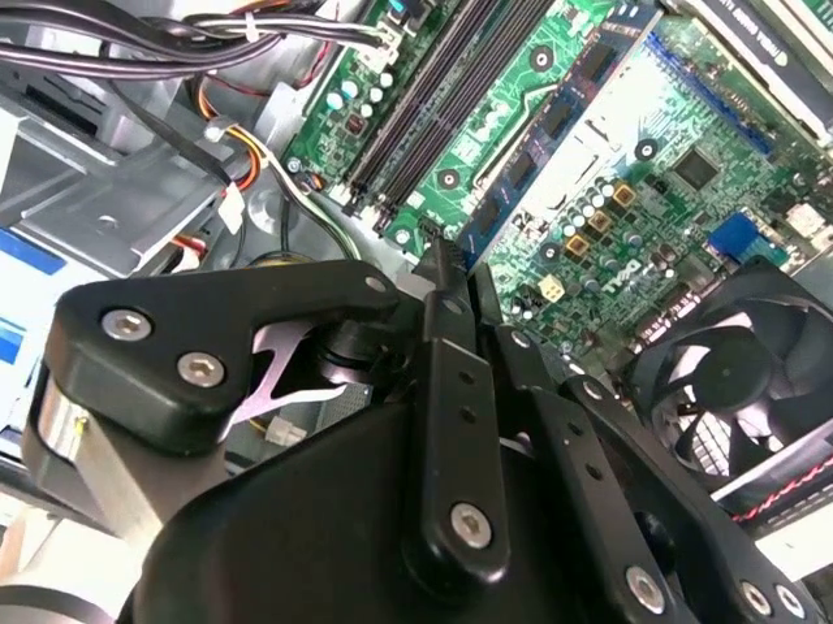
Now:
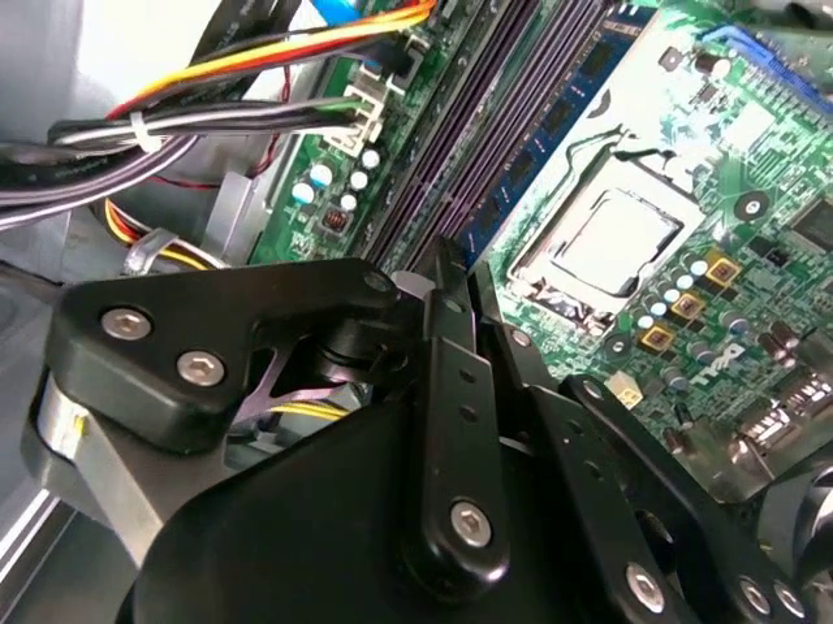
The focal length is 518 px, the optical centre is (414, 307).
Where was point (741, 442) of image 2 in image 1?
[637, 345]
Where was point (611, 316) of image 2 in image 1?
[545, 225]
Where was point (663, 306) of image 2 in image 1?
[582, 218]
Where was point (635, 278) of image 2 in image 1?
[564, 196]
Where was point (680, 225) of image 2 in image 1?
[595, 157]
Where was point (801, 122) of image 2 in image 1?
[678, 92]
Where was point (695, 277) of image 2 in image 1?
[605, 198]
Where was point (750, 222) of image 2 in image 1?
[645, 162]
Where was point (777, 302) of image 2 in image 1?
[664, 228]
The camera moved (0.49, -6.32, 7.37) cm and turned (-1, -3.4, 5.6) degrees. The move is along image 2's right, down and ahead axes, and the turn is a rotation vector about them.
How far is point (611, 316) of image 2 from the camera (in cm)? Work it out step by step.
Match in image 1: (545, 225)
Lens distortion: small
With the camera's turn undone = (545, 225) rotated by (1, 3.4, -5.6) degrees = (569, 200)
Disparity in y = 200 − 316 = -116 px
Pixels from centre = 200 − 307 = -107 px
Depth = (focal length × move down − pixels from centre × move ahead) / disparity = (518 × (-6.32) − (-107) × 7.37) / (-116) = (-3273.76 − (-788.59)) / (-116) = -2485.17 / (-116) = 21.4 cm
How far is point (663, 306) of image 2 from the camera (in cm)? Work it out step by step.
Match in image 1: (582, 218)
Lens distortion: small
With the camera's turn undone = (582, 218) rotated by (1, 3.4, -5.6) degrees = (607, 189)
Disparity in y = 189 − 306 = -117 px
Pixels from centre = 189 − 307 = -118 px
Depth = (focal length × move down − pixels from centre × move ahead) / disparity = (518 × (-6.32) − (-118) × 7.37) / (-117) = (-3273.76 − (-869.66)) / (-117) = -2404.1 / (-117) = 20.5 cm
